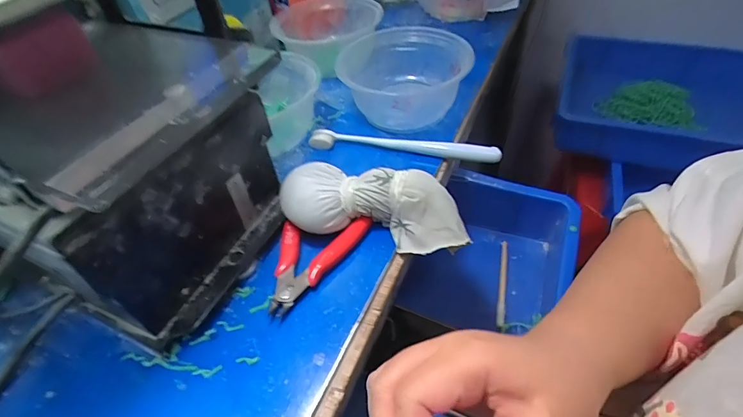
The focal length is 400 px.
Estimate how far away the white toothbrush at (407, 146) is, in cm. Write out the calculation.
Edges: (309, 138), (502, 154)
Actual size across the line of sight ≈ 18.8 cm
Size in pixels = √((502 − 309)² + (154 − 138)²) = 194 px
Distance = focal length × actual size / size in pixels = 400 × 18.8 / 194 = 38.8 cm
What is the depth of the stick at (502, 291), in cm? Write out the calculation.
Edges: (504, 241), (500, 331)
Actual size across the line of sight ≈ 10.0 cm
Size in pixels = √((504 − 500)² + (331 − 241)²) = 90 px
Distance = focal length × actual size / size in pixels = 400 × 10.0 / 90 = 44.4 cm
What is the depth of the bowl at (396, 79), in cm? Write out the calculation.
Edges: (335, 66), (473, 66)
Actual size across the line of sight ≈ 14.9 cm
Size in pixels = 473 − 335 = 138 px
Distance = focal length × actual size / size in pixels = 400 × 14.9 / 138 = 43.2 cm
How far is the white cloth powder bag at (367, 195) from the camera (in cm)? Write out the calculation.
Edges: (280, 202), (461, 216)
Actual size across the line of sight ≈ 14.4 cm
Size in pixels = √((461 − 280)² + (216 − 202)²) = 182 px
Distance = focal length × actual size / size in pixels = 400 × 14.4 / 182 = 31.6 cm
